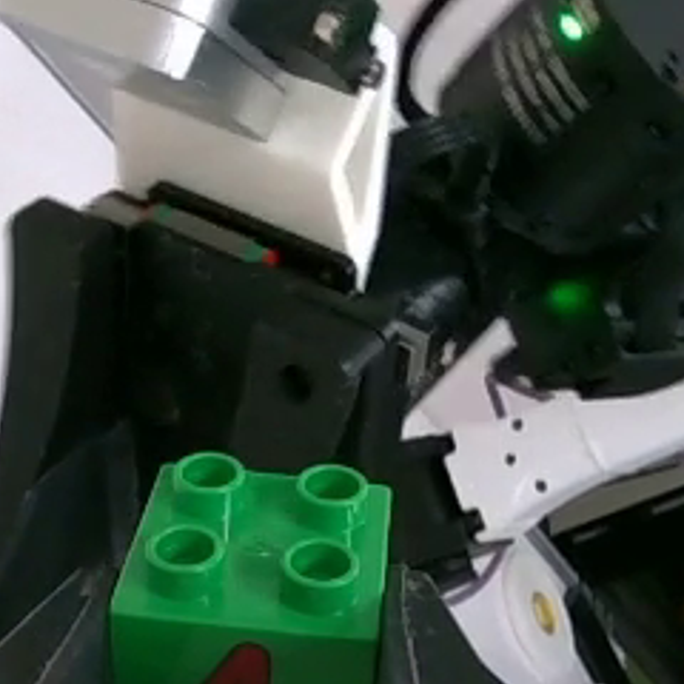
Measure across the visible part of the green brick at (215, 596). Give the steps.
True size ≈ 3.0 cm
Edge pixels: (116, 586), (380, 613)
Size in pixels = √((380 − 116)² + (613 − 586)²) = 265 px
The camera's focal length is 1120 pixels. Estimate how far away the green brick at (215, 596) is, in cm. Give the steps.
Depth = focal length × true size / size in pixels = 1120 × 3.0 / 265 = 12.7 cm
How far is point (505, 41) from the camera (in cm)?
23.9
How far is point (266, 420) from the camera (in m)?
0.205
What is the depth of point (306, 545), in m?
0.132
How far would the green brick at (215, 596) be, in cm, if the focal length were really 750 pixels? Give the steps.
Depth = focal length × true size / size in pixels = 750 × 3.0 / 265 = 8.5 cm
